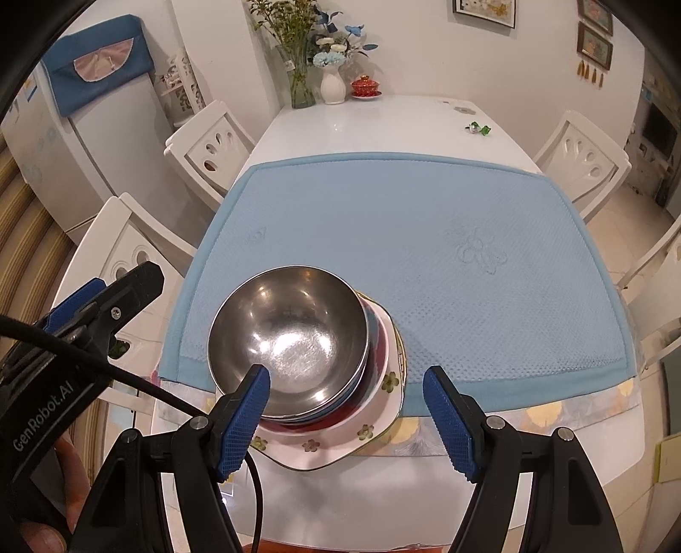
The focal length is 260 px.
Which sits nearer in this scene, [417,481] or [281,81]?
[417,481]

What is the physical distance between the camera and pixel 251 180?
1.647 feet

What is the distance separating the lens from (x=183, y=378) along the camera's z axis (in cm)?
29.3

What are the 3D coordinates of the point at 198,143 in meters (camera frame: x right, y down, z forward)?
(-0.375, -0.411, 0.513)

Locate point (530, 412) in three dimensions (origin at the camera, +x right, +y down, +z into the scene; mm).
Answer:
(220, 130, 228)

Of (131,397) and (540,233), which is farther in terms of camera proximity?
(540,233)

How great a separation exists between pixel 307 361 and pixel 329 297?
0.05 m

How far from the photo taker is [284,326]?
210 mm

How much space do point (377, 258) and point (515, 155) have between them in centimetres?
56.4

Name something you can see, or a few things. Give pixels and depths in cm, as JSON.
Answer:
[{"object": "floral plate", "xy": [375, 425], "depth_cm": 21.1}]

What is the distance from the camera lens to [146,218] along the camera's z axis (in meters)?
0.40

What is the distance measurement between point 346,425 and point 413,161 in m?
0.50

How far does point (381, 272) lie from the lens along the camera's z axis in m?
0.34

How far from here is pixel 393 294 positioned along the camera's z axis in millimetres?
326

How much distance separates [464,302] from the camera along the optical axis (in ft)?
1.02

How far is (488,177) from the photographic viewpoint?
439 millimetres

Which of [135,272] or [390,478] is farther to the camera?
[390,478]

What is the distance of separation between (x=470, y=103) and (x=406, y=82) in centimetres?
27.9
